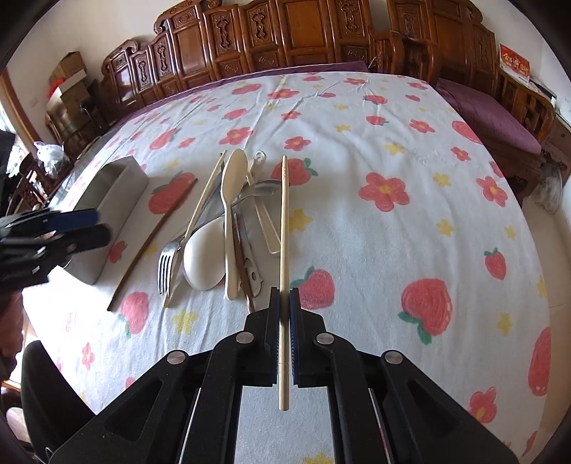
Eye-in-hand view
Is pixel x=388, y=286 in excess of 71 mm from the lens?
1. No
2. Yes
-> 2
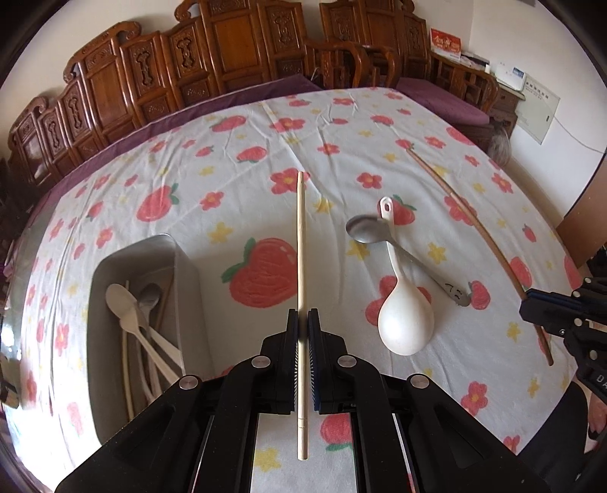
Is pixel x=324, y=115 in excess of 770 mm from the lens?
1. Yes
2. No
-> 2
